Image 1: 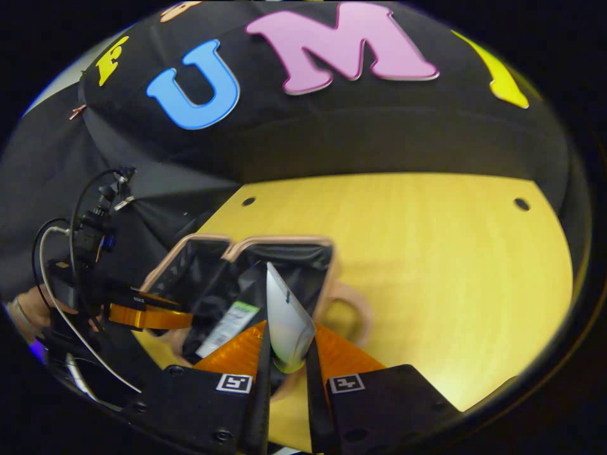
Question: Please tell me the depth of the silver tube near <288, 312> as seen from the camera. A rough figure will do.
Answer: Roughly 0.09 meters.

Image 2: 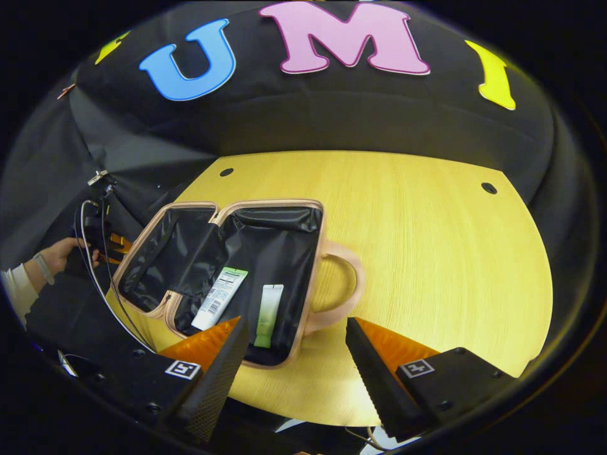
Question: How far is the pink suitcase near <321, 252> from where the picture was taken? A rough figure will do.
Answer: Roughly 0.31 meters.

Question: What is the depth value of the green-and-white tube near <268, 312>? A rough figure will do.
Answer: Roughly 0.28 meters.

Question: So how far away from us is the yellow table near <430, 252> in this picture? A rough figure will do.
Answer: Roughly 0.34 meters.

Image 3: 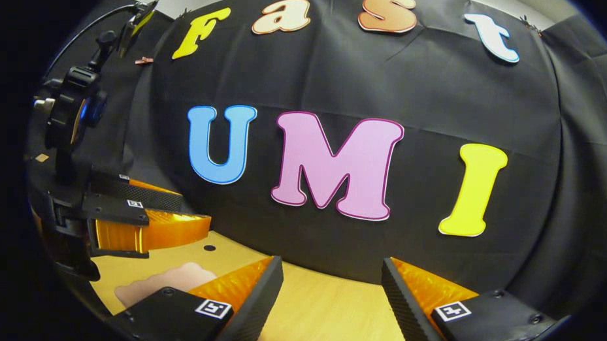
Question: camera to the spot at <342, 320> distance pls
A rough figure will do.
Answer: Roughly 0.45 meters.

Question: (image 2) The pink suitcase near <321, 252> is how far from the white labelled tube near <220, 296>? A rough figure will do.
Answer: Roughly 0.19 meters.

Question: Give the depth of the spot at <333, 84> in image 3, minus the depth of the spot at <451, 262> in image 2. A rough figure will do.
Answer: 0.26 meters.

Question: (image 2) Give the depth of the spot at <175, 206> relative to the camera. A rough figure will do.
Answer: Roughly 0.46 meters.

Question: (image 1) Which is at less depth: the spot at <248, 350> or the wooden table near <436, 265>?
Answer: The spot at <248, 350>.

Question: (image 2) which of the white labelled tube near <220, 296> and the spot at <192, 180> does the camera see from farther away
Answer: The spot at <192, 180>.

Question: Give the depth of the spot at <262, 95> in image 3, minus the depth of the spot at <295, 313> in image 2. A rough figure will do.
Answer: 0.38 meters.

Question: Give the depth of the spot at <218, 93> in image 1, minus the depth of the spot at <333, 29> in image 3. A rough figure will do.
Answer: -0.13 meters.

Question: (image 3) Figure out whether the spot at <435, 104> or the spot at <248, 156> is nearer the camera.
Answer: The spot at <435, 104>.

